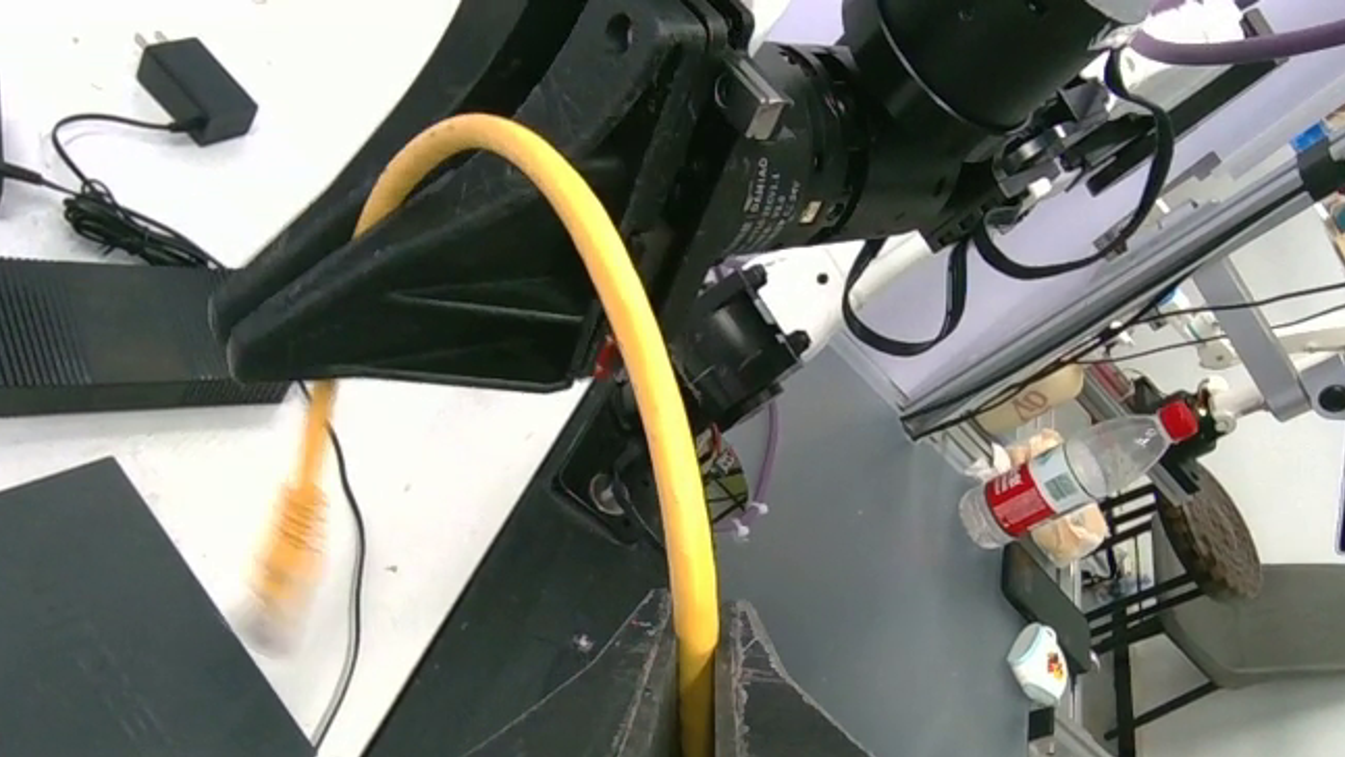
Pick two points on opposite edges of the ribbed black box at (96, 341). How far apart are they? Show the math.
True size ≈ 6.9 cm
Edge pixels: (96, 265), (96, 410)
Apparent size = 410 - 265 = 145 px
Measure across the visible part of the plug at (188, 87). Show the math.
True size ≈ 3.9 cm
Edge pixels: (164, 109), (217, 62)
Apparent size = sqrt((217 - 164)^2 + (109 - 62)^2) = 71 px
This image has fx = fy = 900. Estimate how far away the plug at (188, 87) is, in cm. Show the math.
Distance from the camera = focal length * true size / apparent size = 900 * 3.9 / 71 = 49.4 cm
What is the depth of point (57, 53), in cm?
47.1
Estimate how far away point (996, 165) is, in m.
0.28
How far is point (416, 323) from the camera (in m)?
0.21
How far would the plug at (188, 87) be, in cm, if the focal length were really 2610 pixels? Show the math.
Distance from the camera = focal length * true size / apparent size = 2610 * 3.9 / 71 = 143.4 cm
